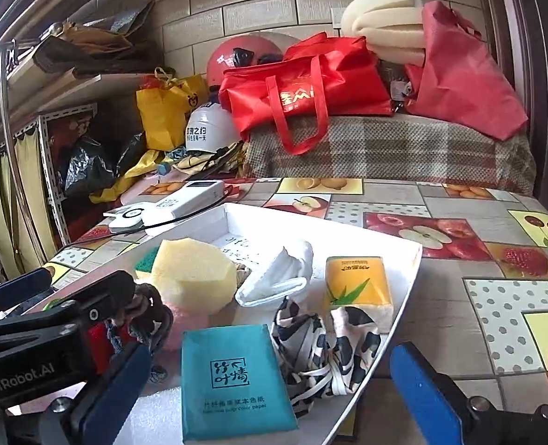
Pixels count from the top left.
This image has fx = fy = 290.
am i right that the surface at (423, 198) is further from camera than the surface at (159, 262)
Yes
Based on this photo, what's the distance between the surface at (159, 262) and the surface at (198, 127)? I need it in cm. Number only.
71.5
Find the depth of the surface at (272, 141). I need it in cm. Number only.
68.9
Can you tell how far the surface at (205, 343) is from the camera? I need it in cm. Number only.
13.9
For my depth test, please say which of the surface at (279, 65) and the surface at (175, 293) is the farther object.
surface at (279, 65)
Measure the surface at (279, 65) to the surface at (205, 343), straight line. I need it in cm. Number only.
65.9
